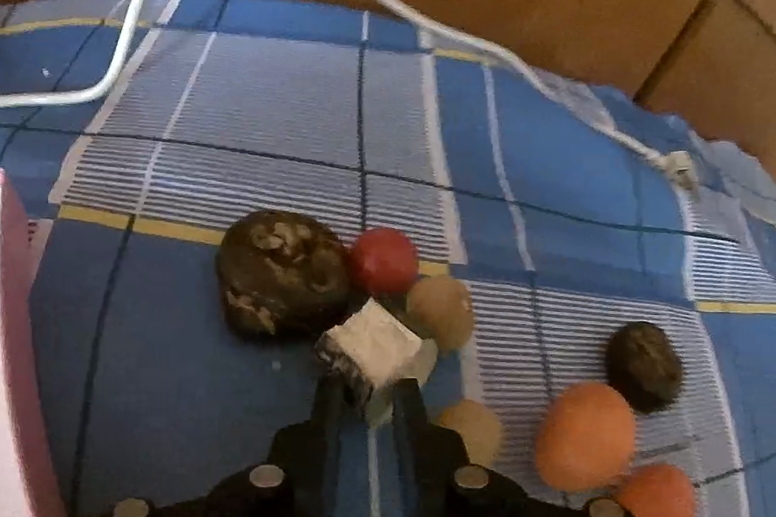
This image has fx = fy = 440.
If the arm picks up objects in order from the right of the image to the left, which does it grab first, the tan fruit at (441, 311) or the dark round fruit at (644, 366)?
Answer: the dark round fruit
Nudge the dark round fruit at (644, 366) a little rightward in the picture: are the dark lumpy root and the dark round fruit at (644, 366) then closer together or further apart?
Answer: further apart
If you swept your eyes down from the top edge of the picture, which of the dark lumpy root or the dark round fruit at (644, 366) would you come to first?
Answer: the dark lumpy root
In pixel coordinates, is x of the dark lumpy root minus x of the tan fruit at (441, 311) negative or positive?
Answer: negative
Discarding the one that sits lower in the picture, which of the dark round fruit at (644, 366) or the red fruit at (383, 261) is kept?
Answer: the red fruit
